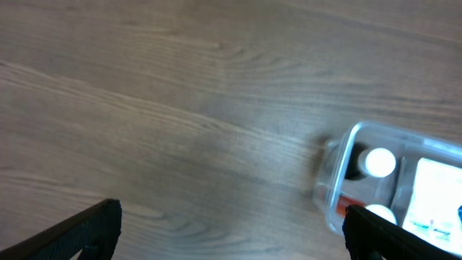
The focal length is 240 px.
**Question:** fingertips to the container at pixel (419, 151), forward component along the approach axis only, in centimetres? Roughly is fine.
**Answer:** 23 cm.

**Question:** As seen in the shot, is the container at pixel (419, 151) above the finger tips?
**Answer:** Yes.

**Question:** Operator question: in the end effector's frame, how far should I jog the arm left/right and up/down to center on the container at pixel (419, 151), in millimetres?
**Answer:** Right 285 mm, down 111 mm.

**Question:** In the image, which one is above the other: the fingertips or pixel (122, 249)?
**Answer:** The fingertips.

